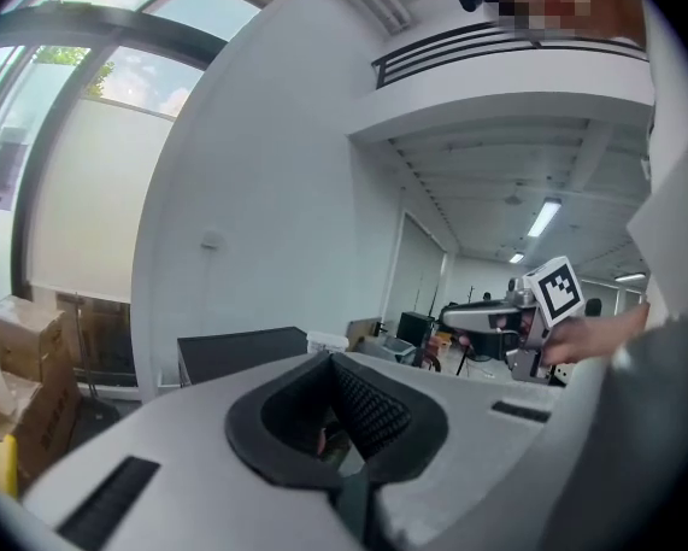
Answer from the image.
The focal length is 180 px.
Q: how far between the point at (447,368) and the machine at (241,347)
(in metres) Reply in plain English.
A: The distance separating the point at (447,368) and the machine at (241,347) is roughly 3.89 metres.
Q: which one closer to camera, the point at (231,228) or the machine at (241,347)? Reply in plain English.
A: Comparing the point at (231,228) and the machine at (241,347), the smaller distance from the camera belongs to the machine at (241,347).
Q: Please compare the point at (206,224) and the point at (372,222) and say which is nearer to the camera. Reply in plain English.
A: Checking the point at (206,224) against the point at (372,222), the one with less depth is the point at (206,224).
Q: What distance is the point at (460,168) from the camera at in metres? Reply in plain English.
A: Relative to the camera, the point at (460,168) sits at a depth of 1.81 metres.
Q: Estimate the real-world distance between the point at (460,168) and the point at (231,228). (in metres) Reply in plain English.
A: The vector from the point at (460,168) to the point at (231,228) has a length of 2.49 metres.
